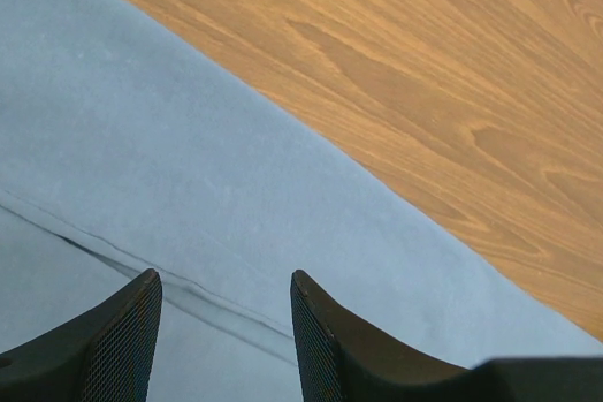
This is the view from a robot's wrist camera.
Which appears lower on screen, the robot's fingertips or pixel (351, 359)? pixel (351, 359)
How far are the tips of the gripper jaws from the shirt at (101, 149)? about 0.130 m
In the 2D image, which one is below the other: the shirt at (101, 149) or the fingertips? the fingertips
